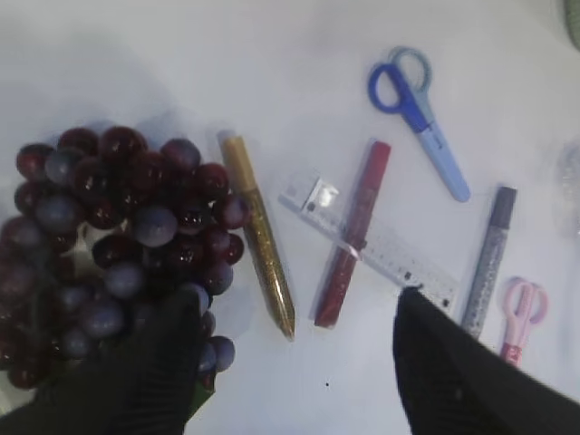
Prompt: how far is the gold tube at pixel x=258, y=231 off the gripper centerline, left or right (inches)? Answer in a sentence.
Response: The sideways correction needed to align the end effector with the gold tube at pixel x=258, y=231 is 0.9 in left.

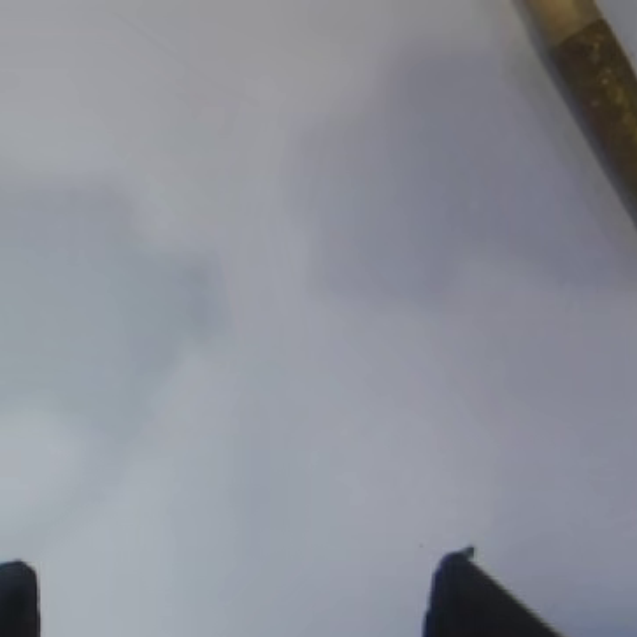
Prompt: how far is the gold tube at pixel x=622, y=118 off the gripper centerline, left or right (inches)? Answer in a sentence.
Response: The sideways correction needed to align the end effector with the gold tube at pixel x=622, y=118 is 3.9 in right.

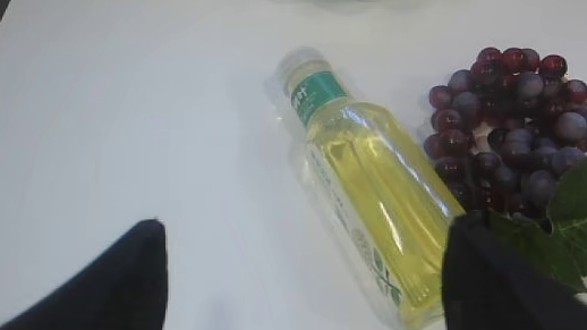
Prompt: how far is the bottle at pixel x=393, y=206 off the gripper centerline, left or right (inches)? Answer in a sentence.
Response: The sideways correction needed to align the end effector with the bottle at pixel x=393, y=206 is 2.1 in right.

